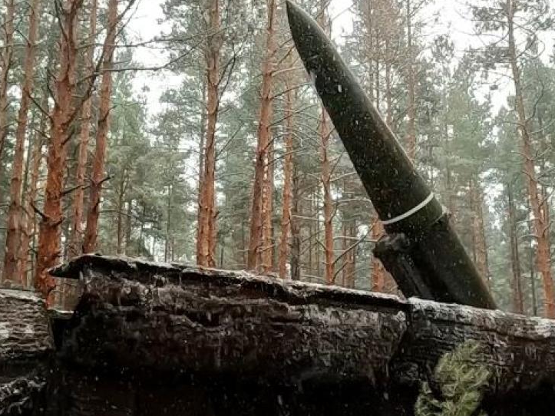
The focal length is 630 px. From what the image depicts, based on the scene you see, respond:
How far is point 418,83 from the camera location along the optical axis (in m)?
20.2

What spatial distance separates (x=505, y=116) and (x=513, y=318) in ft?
73.4

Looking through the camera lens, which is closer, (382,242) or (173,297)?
(173,297)

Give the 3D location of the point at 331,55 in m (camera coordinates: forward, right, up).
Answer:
(5.22, 0.44, 1.25)

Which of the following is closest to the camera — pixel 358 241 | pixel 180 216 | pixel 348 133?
pixel 348 133

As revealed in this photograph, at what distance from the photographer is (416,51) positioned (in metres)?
19.0

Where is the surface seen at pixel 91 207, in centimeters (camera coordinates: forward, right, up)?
(855, -249, 0)

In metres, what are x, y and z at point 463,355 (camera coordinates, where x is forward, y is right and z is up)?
(3.04, 0.91, -0.72)

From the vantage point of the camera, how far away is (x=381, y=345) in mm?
3484

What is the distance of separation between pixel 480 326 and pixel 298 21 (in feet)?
9.66

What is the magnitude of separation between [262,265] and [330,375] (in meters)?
9.54

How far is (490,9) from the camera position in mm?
14722

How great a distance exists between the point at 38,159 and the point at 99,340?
13.7 m

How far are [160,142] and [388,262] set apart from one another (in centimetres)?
2259

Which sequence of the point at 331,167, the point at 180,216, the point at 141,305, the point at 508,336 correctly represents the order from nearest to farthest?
1. the point at 141,305
2. the point at 508,336
3. the point at 331,167
4. the point at 180,216

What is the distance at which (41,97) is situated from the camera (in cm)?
1902

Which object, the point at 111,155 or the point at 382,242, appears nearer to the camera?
the point at 382,242

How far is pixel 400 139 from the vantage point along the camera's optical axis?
1983 cm

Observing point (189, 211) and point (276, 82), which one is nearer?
point (276, 82)

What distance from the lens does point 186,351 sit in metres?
2.93

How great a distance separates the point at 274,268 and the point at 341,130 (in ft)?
43.2

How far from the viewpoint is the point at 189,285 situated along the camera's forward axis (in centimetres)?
297

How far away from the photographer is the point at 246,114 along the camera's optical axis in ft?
65.2
